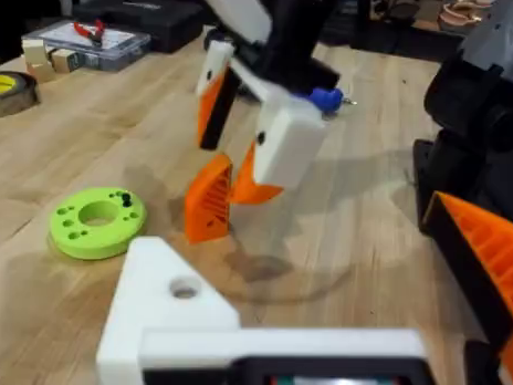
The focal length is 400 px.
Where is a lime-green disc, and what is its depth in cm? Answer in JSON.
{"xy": [98, 218], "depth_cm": 40.5}
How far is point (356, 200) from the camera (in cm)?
46.2
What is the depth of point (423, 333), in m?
0.328
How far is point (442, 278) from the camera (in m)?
0.376
